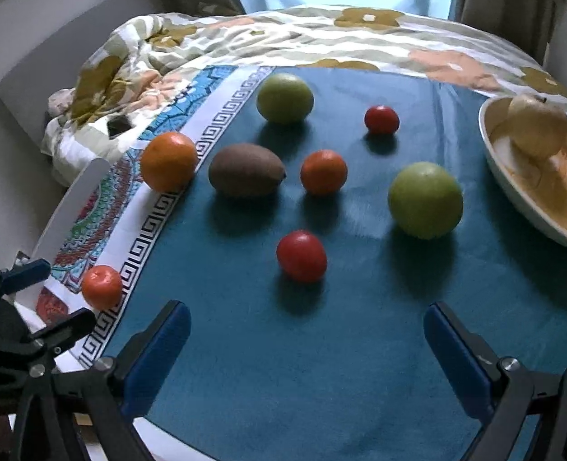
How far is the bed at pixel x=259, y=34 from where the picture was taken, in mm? It's about 845 mm away.
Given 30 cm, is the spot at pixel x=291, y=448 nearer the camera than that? Yes.
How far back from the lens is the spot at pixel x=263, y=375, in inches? Roughly 6.2 in.
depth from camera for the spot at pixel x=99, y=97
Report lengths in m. Maybe 0.754 m.
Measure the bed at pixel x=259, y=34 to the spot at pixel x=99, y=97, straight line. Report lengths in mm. The distance is about 635 mm.
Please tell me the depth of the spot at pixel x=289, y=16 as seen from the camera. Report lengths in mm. Somewhere near 922 mm.
